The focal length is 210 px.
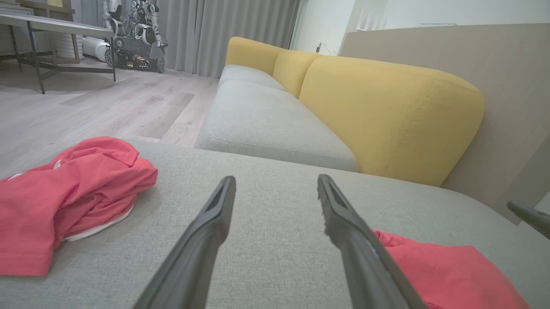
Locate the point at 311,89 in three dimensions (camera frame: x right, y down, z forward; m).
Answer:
(0.247, -0.508, 1.414)

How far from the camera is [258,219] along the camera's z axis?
0.959 ft

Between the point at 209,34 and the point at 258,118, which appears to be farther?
the point at 209,34

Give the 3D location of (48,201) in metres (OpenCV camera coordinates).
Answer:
(-0.214, 0.035, 0.188)

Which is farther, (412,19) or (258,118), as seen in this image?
(412,19)

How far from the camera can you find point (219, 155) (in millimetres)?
455

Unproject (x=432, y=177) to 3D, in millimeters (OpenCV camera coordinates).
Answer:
(566, 47, 744)

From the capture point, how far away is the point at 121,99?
161.8 cm

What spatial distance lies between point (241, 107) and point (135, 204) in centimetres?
65.2

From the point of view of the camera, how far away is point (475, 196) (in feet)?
2.276

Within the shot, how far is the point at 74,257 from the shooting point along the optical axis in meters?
0.195

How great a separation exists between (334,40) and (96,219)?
83.78 inches

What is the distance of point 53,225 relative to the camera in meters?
0.182

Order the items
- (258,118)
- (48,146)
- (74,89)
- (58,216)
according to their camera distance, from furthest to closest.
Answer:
(74,89)
(48,146)
(258,118)
(58,216)

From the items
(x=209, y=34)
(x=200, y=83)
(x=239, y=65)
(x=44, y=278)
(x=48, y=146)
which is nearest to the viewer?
(x=44, y=278)

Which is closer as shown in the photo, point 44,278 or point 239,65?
point 44,278

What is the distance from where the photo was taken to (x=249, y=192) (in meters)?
0.343

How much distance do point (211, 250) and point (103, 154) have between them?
25.1cm

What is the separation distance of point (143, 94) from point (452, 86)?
2.141 m

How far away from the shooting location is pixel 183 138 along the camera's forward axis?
1.282m

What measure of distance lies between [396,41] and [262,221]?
1.344 meters

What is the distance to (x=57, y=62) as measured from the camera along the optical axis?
7.014 ft

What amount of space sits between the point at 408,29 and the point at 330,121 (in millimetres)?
644
